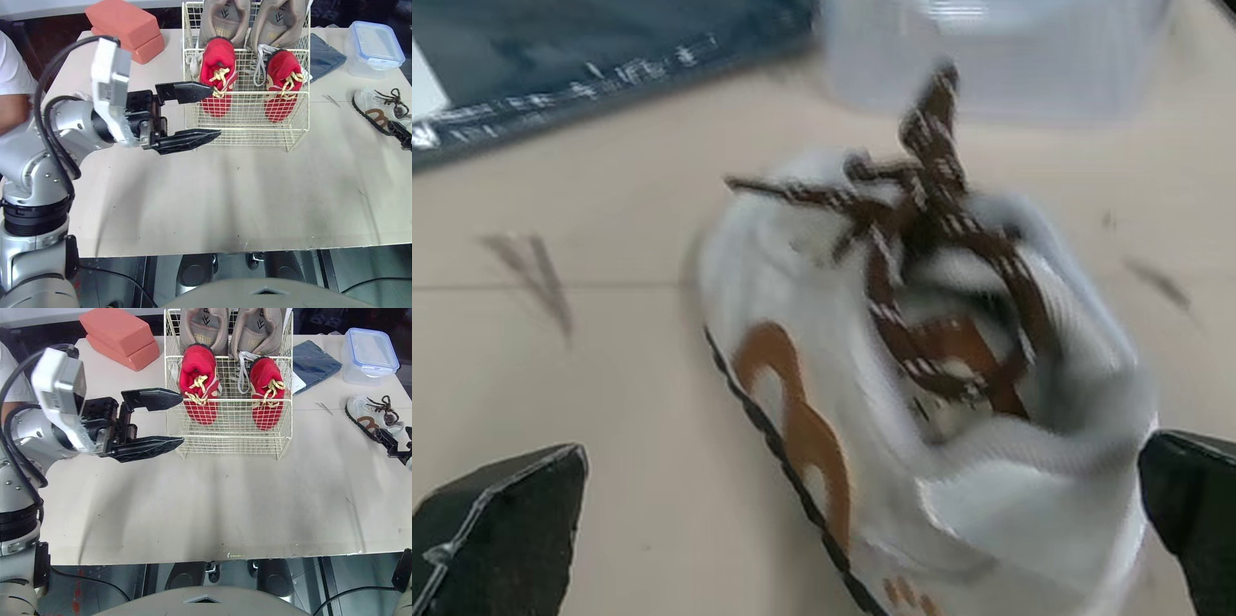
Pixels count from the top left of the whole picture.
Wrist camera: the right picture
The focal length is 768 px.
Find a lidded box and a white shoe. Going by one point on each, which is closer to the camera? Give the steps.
Lidded box: pixel (1009, 6), depth: about 25.6 cm
White shoe: pixel (1001, 500), depth: about 12.1 cm
Compare the depths: 12.1 < 25.6
Answer: white shoe
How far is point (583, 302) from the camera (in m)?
0.229
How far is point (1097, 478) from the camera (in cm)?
11.8
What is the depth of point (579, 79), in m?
0.305
